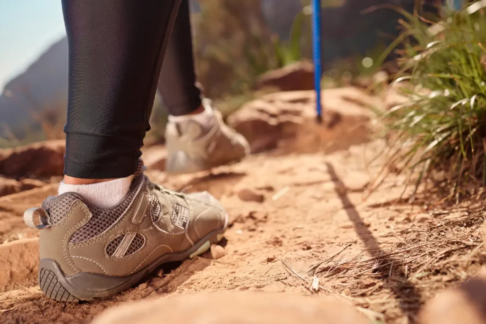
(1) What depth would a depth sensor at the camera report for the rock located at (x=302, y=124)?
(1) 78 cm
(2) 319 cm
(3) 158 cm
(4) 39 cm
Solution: 3
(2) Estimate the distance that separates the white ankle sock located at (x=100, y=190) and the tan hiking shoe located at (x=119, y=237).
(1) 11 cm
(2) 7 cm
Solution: 2
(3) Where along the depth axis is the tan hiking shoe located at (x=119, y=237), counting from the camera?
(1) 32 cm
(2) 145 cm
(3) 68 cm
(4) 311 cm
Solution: 3
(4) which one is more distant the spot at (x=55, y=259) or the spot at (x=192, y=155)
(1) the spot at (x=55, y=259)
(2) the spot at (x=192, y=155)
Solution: 2
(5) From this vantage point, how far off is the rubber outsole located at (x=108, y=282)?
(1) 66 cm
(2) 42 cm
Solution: 1
